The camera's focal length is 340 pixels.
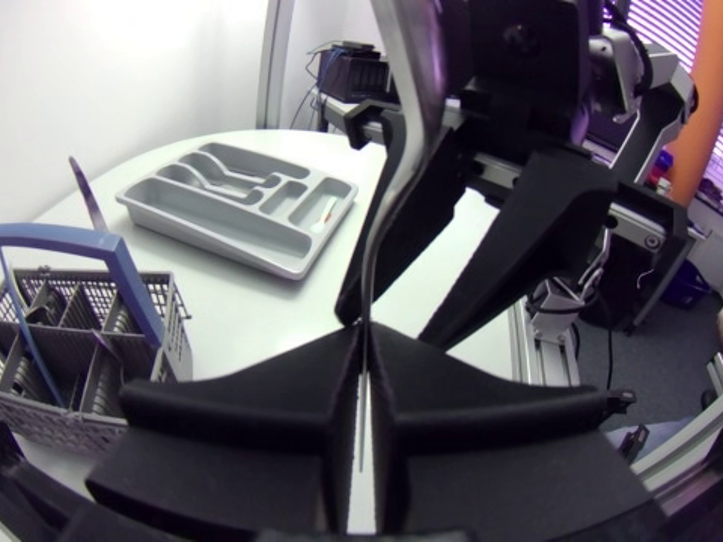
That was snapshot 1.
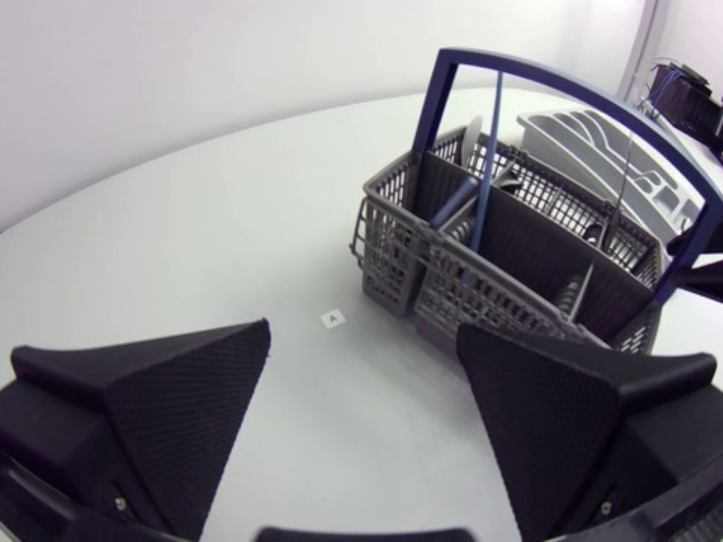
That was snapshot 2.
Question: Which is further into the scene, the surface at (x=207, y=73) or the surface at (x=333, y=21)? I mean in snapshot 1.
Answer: The surface at (x=333, y=21).

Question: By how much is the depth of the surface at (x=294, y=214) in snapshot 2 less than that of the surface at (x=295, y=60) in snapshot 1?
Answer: 948 mm.

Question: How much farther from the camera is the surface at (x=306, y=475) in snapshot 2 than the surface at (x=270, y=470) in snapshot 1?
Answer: 176 mm.

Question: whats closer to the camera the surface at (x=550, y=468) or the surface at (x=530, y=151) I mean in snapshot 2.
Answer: The surface at (x=550, y=468).

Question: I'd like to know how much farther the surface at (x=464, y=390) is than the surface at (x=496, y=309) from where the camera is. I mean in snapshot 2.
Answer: 60 mm.

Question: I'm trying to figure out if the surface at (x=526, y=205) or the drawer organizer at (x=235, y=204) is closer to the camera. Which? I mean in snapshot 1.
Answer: The surface at (x=526, y=205).

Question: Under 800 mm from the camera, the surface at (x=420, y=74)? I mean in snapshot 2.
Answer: Yes.

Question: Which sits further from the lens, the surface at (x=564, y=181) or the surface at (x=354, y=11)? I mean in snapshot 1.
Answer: The surface at (x=354, y=11).

